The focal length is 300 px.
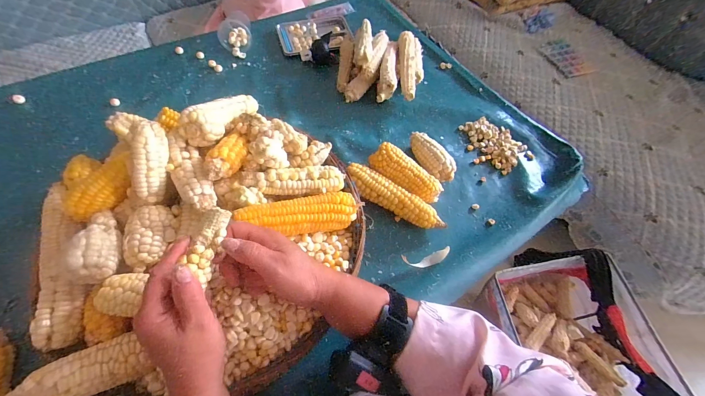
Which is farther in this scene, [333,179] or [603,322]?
[603,322]

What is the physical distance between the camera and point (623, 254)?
3.097 ft

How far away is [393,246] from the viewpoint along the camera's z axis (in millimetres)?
441

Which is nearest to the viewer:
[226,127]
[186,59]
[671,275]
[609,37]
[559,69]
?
[226,127]

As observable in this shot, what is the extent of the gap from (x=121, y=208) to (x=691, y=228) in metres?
1.330

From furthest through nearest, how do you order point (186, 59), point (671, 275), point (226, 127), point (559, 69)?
point (559, 69) > point (671, 275) > point (186, 59) > point (226, 127)

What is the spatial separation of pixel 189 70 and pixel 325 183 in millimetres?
427

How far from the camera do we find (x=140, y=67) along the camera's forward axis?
581 mm

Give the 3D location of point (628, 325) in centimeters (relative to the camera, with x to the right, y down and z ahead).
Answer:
(65.9, 30.5, 71.2)

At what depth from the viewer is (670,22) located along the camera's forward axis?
108.9 centimetres

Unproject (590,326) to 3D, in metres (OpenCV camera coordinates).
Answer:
(0.632, 0.341, 0.793)

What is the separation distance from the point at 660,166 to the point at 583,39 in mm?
561

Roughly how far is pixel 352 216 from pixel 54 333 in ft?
1.050

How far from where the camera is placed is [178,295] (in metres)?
0.240

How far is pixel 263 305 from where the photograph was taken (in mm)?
321

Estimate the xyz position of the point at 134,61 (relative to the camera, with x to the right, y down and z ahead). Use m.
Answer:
(-0.429, -0.269, 0.588)

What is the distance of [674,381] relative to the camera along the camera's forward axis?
25.33 inches

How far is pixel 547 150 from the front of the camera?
1.760 feet

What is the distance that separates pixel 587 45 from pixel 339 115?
1.159 meters

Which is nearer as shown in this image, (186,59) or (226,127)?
(226,127)

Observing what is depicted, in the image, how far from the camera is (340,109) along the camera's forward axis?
1.857 feet

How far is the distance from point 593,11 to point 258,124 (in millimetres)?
1658

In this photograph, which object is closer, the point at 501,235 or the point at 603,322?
the point at 501,235
